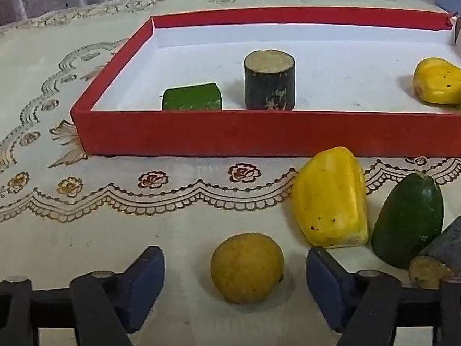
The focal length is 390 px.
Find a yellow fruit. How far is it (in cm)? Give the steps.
Position in the image: (249, 265)
Edge pixels: (210, 268), (283, 268)
Apparent size = 283 - 210 = 73 px
Physical size ≈ 2.9 cm
Distance from the camera = focal length × physical size / apparent size = 390 × 2.9 / 73 = 15.5 cm
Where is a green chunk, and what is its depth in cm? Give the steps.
Position in the image: (193, 97)
Edge pixels: (162, 96), (220, 96)
Apparent size = 220 - 162 = 58 px
Physical size ≈ 3.5 cm
Distance from the camera = focal length × physical size / apparent size = 390 × 3.5 / 58 = 23.5 cm
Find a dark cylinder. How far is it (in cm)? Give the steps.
Position in the image: (269, 69)
Edge pixels: (244, 79), (294, 79)
Apparent size = 294 - 244 = 50 px
Physical size ≈ 3.3 cm
Distance from the camera = focal length × physical size / apparent size = 390 × 3.3 / 50 = 25.7 cm
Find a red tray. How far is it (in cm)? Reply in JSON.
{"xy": [150, 131], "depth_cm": 22.7}
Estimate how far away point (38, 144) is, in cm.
26.4
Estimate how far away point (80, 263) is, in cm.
17.6
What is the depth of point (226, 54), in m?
0.349
